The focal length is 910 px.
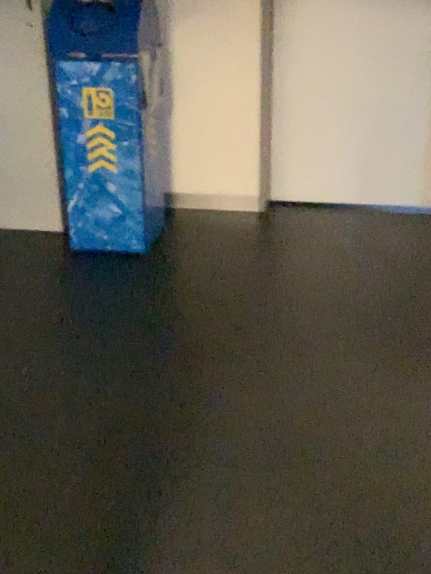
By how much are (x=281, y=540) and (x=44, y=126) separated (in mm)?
2484

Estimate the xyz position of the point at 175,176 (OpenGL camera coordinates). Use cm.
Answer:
(-20, 55, -449)

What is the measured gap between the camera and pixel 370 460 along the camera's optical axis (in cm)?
258

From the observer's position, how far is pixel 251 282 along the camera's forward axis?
372 cm

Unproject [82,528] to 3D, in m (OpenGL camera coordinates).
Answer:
(-0.34, -0.62, -2.32)

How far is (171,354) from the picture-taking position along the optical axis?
10.4 ft

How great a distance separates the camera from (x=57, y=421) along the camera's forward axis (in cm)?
278

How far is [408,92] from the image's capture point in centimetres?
430

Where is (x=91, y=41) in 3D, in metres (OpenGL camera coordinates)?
(-0.51, 1.00, -3.69)

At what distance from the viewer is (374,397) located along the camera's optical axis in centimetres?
290

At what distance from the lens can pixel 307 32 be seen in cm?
427

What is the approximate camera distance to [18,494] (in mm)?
2443

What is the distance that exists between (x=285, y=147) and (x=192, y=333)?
153 cm

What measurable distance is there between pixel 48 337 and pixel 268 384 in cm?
86

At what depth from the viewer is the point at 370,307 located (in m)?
3.48
